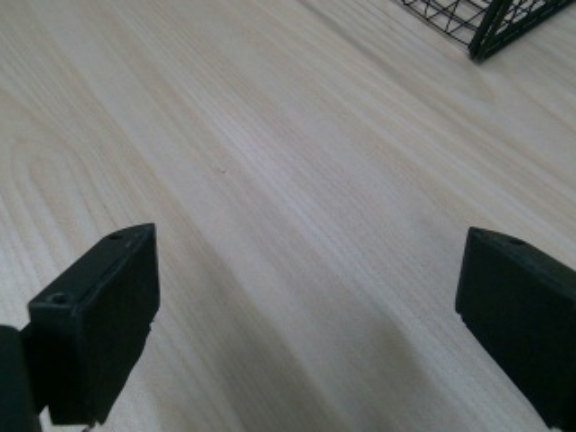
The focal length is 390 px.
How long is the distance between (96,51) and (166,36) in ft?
0.11

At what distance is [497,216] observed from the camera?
0.479ft

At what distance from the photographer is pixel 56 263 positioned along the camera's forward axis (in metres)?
0.13

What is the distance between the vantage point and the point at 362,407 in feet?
0.38

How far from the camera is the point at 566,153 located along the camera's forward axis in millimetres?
159

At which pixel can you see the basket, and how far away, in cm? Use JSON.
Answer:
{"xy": [501, 22], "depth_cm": 17.0}

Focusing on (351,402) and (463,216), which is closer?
(351,402)

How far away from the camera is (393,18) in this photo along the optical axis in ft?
0.63

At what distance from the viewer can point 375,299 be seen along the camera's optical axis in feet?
0.43

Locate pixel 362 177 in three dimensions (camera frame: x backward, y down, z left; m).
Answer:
(-0.152, -0.015, -0.028)

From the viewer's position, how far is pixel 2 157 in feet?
0.50

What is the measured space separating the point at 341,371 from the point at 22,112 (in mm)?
166

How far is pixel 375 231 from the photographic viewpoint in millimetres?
142

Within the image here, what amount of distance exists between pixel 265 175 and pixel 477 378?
0.10 m

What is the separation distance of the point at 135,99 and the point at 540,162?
6.61 inches

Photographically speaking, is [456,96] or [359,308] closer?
[359,308]

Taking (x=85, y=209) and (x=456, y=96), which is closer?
(x=85, y=209)

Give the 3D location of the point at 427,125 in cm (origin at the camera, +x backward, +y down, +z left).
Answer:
(-16.4, -3.8, -5.7)
